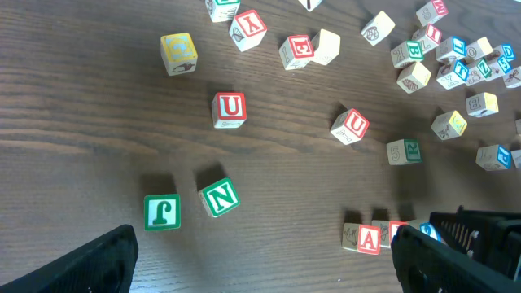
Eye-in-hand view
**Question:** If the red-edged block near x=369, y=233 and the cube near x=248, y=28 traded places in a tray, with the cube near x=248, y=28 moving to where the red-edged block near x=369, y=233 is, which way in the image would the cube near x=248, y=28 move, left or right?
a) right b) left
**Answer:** a

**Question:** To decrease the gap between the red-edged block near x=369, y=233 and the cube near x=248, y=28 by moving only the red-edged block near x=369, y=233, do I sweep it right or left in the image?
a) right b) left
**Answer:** b

